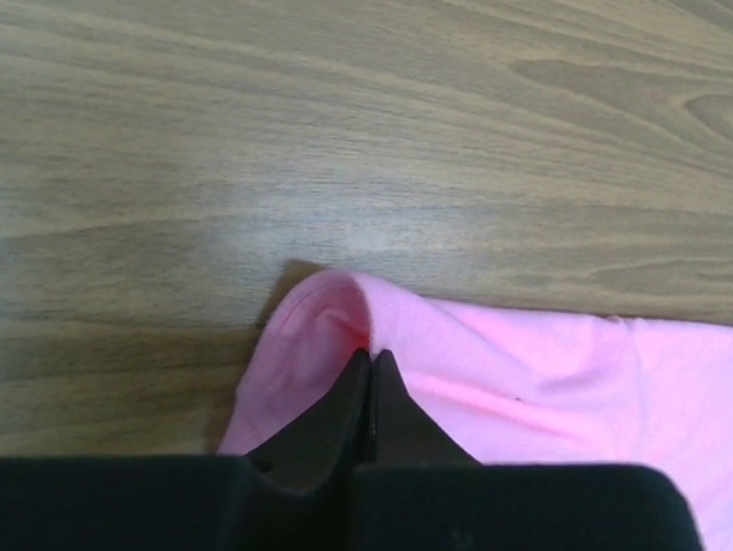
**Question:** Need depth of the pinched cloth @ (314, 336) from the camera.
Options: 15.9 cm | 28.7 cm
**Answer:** 15.9 cm

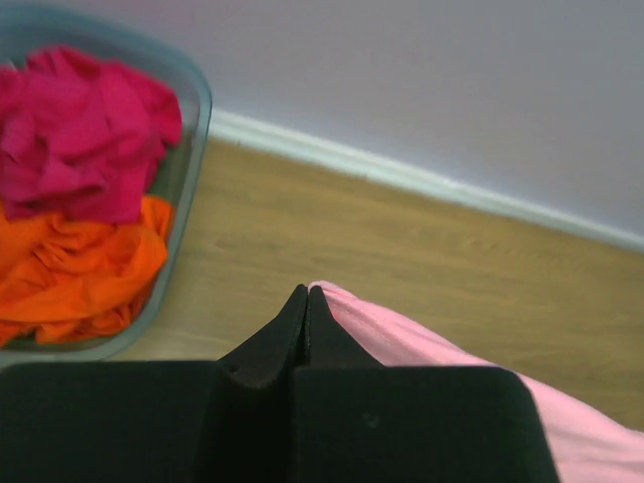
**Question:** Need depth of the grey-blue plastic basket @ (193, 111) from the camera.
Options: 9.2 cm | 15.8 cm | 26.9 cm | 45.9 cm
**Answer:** 45.9 cm

